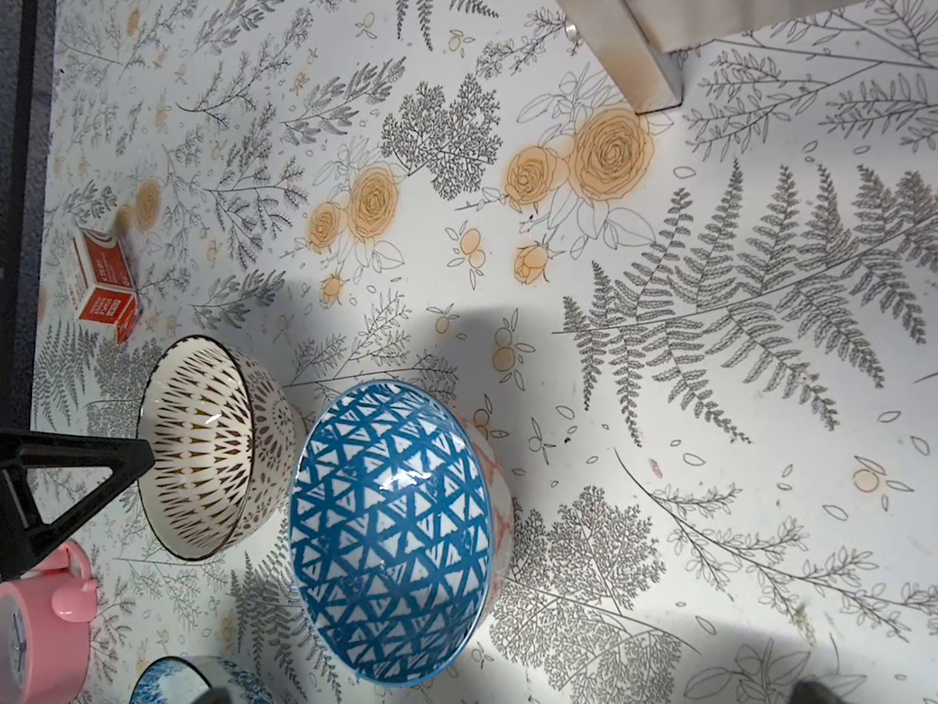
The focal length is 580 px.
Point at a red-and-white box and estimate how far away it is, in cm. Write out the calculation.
Pixel: (100, 289)
Edge pixels: (98, 323), (112, 234)
Size in the image = √((112 - 98)² + (323 - 234)²) = 90 px
Actual size ≈ 7.3 cm
Distance from the camera = focal length · actual size / size in the image = 580 · 7.3 / 90 = 47.0 cm
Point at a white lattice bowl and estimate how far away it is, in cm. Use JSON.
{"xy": [220, 429], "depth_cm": 36.4}
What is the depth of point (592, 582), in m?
0.251
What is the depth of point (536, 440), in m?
0.269
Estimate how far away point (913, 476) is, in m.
0.193
